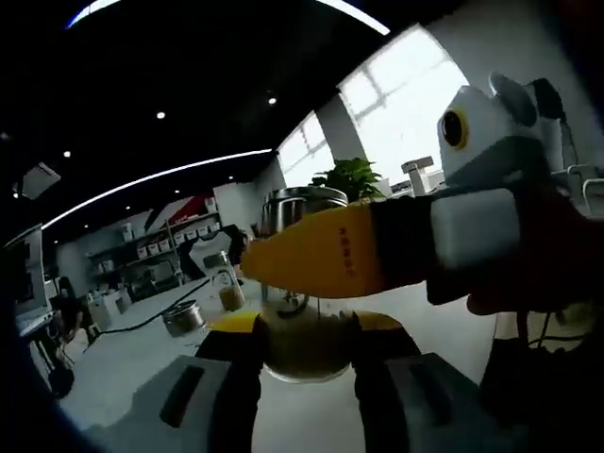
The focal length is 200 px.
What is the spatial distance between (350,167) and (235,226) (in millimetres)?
798

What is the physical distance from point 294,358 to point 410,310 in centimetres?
15.7

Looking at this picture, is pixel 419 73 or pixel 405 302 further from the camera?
pixel 419 73

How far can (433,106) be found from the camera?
1.606 meters

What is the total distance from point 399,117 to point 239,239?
2.277 metres

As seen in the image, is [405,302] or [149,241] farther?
[149,241]

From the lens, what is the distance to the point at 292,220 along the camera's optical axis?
74mm

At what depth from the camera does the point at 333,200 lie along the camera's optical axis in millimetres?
84

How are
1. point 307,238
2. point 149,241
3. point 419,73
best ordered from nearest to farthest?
point 307,238
point 419,73
point 149,241

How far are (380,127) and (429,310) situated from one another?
2678 mm

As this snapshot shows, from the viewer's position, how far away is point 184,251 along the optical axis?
3.650 feet

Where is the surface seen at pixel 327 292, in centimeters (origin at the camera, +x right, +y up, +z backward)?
(0.6, -1.9, -5.4)

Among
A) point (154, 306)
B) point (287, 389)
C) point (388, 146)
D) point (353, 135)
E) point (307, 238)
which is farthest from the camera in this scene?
point (353, 135)

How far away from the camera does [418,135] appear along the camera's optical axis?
6.286 feet

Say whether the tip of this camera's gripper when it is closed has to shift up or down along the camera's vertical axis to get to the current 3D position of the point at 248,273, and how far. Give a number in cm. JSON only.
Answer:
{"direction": "up", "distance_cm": 3.4}

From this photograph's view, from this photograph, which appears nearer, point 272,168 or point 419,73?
point 419,73

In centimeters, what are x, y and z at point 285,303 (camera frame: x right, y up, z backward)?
(-1.1, -3.6, -8.5)

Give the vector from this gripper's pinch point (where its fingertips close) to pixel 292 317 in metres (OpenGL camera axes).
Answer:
(-0.005, 0.008, 0.040)

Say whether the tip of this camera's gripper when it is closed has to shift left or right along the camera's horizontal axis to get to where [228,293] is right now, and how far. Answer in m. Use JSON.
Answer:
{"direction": "left", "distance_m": 0.155}

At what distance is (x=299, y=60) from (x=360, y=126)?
1.304 meters

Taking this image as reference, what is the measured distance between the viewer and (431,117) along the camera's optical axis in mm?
1687

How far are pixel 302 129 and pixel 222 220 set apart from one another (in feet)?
9.878

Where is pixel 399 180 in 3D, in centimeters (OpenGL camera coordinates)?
(118.4, 58.1, -234.2)

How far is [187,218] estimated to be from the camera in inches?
173.13

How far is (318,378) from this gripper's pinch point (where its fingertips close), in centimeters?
5.5

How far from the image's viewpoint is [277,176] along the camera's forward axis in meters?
4.664

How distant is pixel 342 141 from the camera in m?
2.815
